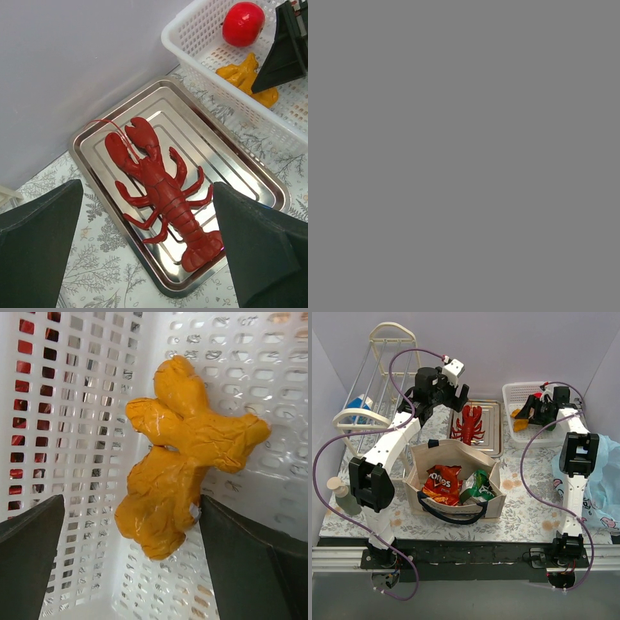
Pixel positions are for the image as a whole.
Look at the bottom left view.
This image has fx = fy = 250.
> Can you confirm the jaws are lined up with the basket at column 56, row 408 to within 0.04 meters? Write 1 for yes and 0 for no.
0
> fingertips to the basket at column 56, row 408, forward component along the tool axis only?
The forward offset of the basket at column 56, row 408 from the gripper's fingertips along the tool axis is 5 centimeters.
